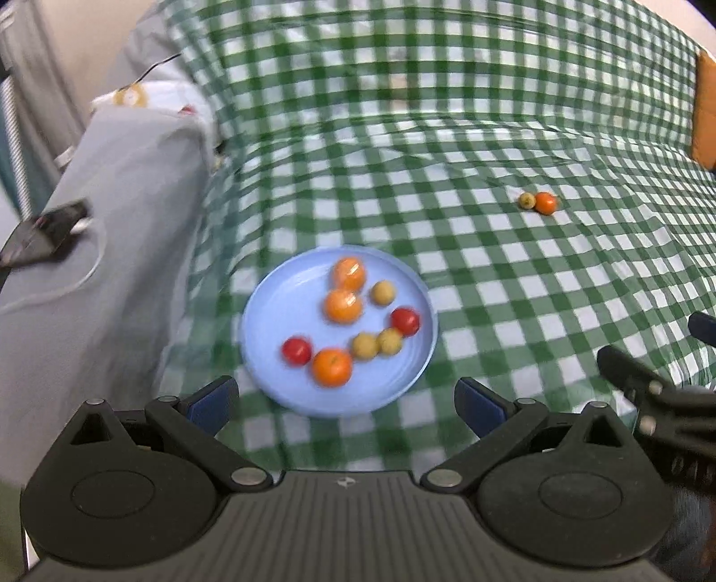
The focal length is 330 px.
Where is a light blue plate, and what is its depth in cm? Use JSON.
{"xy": [284, 305], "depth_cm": 36.5}
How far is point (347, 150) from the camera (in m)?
0.54
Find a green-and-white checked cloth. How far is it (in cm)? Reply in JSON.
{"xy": [394, 126], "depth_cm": 58.0}
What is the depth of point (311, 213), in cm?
44.9
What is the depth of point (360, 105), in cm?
58.1
